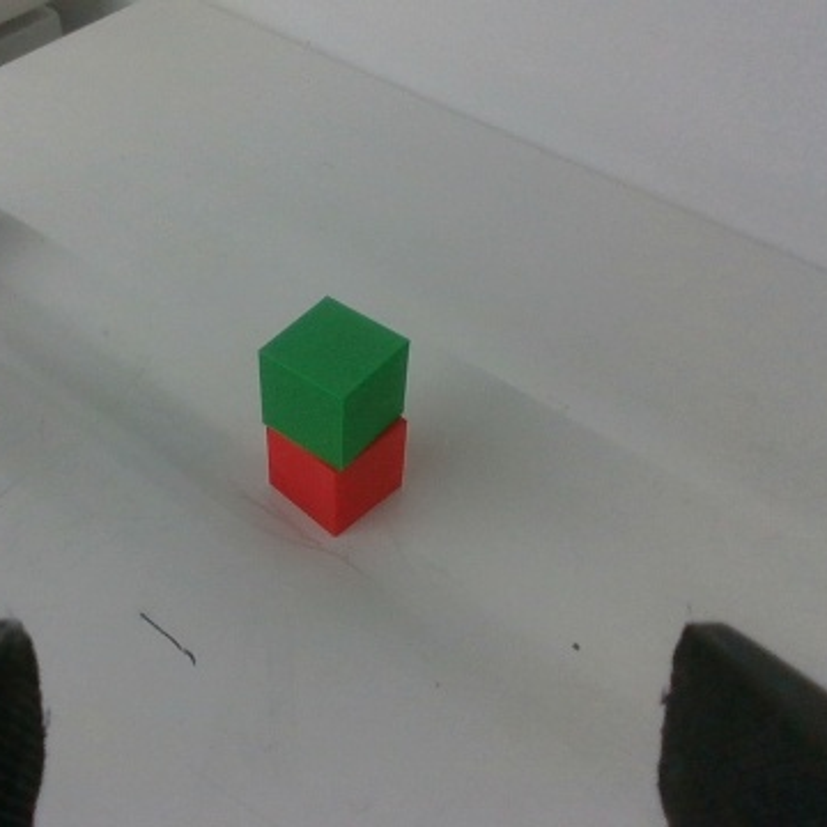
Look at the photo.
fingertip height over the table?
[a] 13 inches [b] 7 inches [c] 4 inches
a

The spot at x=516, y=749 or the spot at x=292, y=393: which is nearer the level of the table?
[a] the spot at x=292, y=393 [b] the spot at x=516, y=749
b

